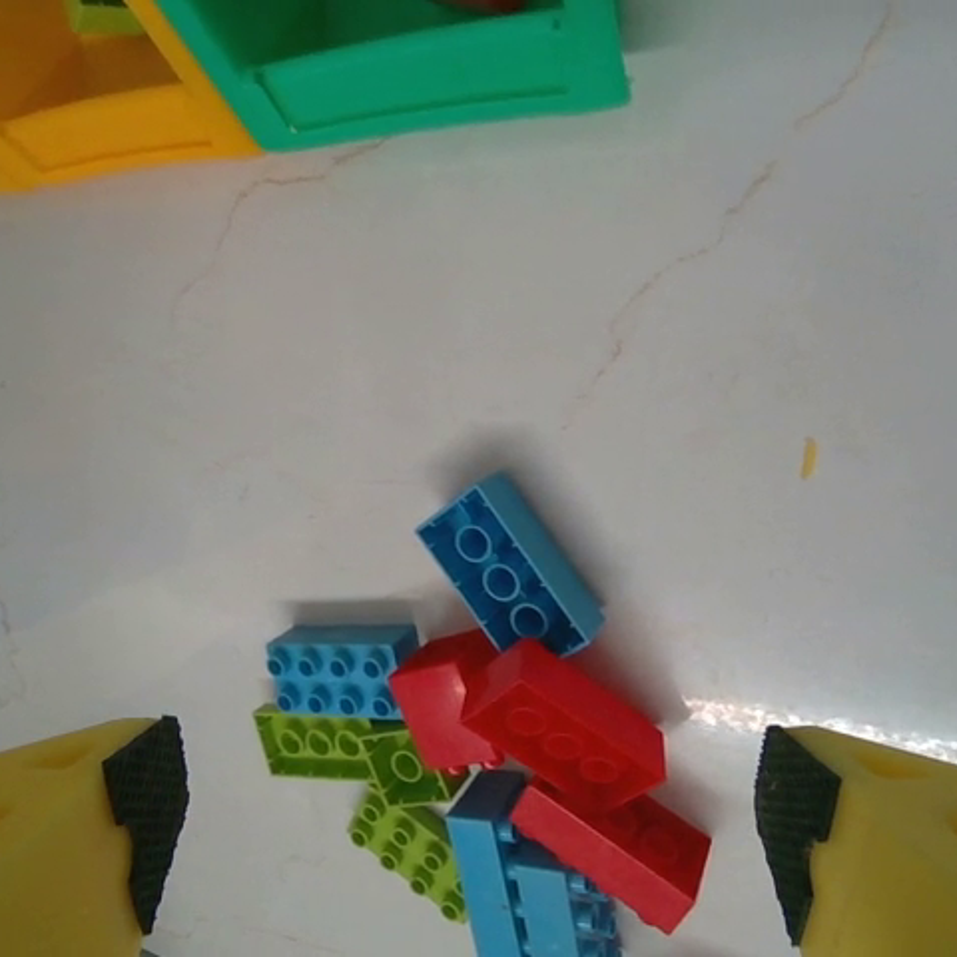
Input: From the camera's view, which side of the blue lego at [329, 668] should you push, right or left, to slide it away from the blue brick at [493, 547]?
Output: right
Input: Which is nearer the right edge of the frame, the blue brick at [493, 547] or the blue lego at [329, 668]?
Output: the blue brick
